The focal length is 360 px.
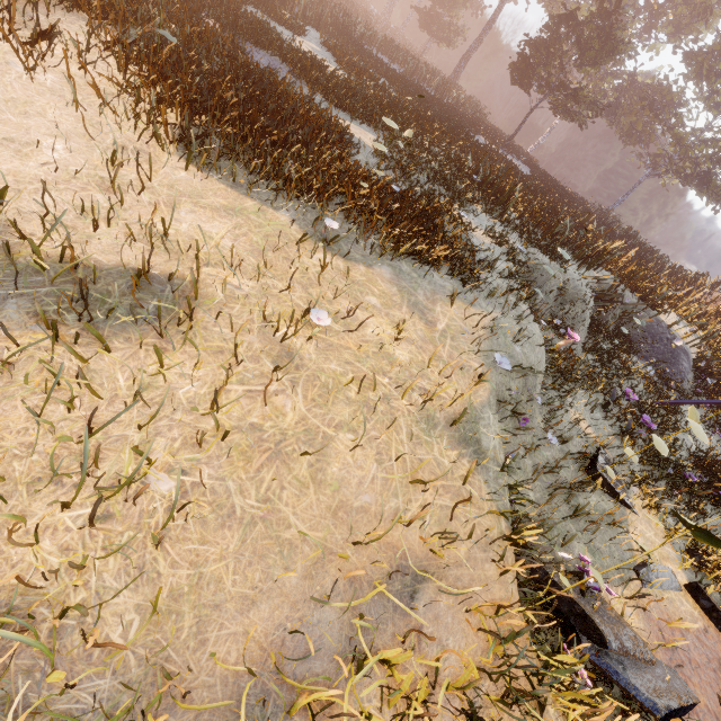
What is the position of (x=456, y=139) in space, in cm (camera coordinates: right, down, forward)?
(397, -912, 1486)

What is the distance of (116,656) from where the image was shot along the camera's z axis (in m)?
1.78

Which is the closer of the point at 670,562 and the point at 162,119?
the point at 162,119

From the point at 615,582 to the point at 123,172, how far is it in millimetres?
7938

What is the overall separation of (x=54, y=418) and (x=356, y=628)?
2.38 metres

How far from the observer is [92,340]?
2.72m

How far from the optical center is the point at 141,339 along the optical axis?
9.08ft

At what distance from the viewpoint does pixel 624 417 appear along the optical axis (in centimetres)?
856

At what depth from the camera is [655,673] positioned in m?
4.00

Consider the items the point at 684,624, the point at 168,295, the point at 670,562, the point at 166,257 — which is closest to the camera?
the point at 168,295

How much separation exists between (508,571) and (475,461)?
2.92ft

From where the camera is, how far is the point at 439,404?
382 cm

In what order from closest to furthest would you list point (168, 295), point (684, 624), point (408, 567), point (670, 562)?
point (408, 567) < point (168, 295) < point (684, 624) < point (670, 562)

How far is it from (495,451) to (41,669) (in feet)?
11.9

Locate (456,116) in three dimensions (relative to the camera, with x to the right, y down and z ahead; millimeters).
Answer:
(5761, -14588, 21562)

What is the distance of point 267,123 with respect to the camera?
5516 millimetres

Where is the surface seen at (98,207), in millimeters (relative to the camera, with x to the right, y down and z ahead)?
(-2351, -1370, 3236)

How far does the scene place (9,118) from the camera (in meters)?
3.54

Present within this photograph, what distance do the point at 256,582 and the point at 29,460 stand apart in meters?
1.53

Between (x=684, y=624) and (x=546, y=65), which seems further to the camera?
(x=546, y=65)

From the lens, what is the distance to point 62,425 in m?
2.31

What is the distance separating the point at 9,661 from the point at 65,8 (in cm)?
780
